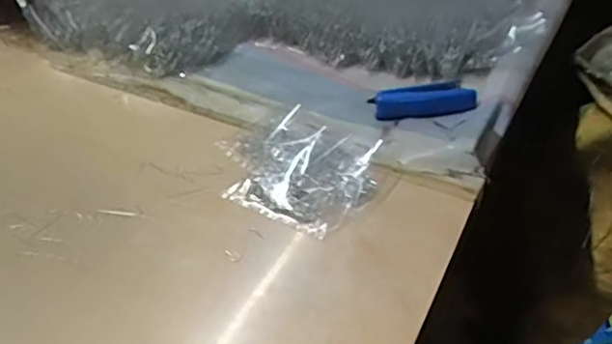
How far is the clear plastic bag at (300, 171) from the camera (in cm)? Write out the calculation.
Edges: (221, 142), (368, 203)
Actual size ≈ 13.8 cm
Size in pixels = √((368 − 221)² + (203 − 142)²) = 159 px
Focal length ≈ 590 px
Depth = focal length × actual size / size in pixels = 590 × 13.8 / 159 = 51.2 cm
